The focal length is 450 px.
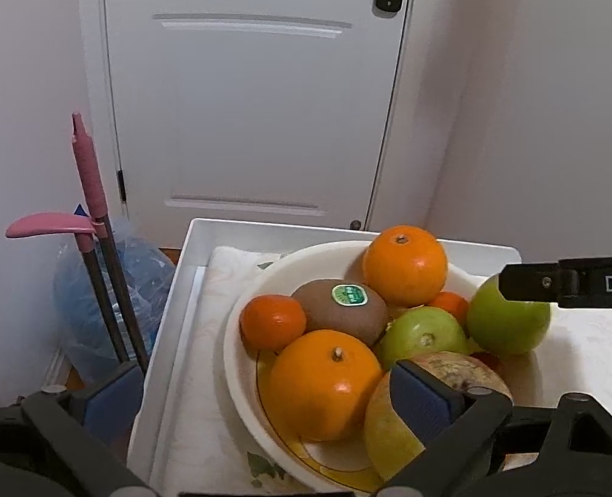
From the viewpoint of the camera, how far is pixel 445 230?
4.033 feet

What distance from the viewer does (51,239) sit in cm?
95.8

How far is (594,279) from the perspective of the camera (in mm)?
154

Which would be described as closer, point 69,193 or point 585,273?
point 585,273

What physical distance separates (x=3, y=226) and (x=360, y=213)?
98.7 cm

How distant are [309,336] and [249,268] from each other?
105 mm

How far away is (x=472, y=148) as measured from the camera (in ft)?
3.484

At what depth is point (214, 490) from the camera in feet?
0.677

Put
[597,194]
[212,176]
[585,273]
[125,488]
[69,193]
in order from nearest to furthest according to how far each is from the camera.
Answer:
[125,488] → [585,273] → [597,194] → [69,193] → [212,176]

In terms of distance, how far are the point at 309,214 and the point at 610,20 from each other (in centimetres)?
100.9

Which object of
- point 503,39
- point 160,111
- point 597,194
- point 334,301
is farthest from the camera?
point 160,111

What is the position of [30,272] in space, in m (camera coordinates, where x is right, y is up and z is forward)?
(-0.598, -0.048, 0.855)

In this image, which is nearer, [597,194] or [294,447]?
[294,447]

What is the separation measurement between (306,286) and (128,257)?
2.083 feet

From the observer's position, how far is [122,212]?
1.329 meters

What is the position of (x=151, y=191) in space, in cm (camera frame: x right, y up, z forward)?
(-46.1, 17.3, 130.0)

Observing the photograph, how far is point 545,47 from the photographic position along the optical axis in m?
0.706

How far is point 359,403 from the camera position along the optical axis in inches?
8.35

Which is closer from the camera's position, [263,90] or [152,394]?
[152,394]

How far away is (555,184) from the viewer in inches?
27.79

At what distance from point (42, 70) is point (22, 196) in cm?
28.3

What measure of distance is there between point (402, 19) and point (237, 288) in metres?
0.949

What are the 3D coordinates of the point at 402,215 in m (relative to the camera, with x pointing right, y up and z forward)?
(0.300, 0.103, 1.380)
